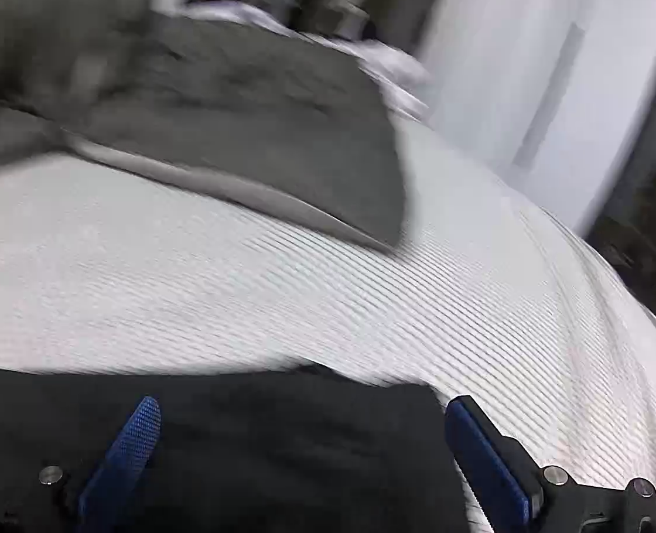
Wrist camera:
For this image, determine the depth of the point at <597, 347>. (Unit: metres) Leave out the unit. 0.313
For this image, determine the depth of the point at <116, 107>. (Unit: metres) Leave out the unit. 0.410
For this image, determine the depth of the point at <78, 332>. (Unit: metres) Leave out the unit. 0.173
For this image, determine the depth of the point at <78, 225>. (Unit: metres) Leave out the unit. 0.260
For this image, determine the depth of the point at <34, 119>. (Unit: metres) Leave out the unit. 0.363
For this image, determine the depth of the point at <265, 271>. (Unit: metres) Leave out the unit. 0.273
